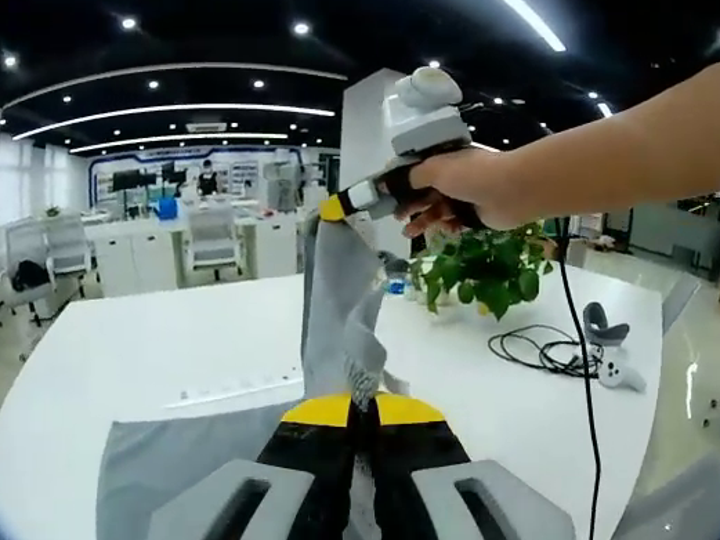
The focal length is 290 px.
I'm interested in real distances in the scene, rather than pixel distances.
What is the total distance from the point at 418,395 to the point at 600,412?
14.75 inches

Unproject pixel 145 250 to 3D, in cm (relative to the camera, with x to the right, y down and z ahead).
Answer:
(-185.0, -15.0, 203.2)

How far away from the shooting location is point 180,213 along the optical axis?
2631 millimetres

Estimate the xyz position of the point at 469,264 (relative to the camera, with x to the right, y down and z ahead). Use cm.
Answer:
(27.0, -1.3, 69.3)

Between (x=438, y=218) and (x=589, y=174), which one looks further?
(x=438, y=218)

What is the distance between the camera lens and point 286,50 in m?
2.843

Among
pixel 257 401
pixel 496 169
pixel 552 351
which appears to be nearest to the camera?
pixel 496 169

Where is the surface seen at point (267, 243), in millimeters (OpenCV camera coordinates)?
(-878, -244, 2681)

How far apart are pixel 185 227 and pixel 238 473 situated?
2.777 metres

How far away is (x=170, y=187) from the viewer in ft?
15.039

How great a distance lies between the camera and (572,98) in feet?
10.194

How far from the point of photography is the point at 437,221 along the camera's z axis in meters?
0.272

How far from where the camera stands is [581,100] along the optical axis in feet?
10.023

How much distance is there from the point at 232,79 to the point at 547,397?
5.059 m

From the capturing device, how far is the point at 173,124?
186.84 inches

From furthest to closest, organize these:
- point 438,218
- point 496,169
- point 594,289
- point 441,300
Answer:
point 594,289, point 441,300, point 438,218, point 496,169

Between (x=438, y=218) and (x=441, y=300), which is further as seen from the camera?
(x=441, y=300)

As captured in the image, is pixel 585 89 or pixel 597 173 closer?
pixel 597 173

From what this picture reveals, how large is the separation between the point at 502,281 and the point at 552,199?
540 millimetres

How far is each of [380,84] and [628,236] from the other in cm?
543.6

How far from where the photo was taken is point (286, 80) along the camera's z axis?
3.861 meters

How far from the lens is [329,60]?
314.0 cm

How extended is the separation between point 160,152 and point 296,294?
20.693 ft
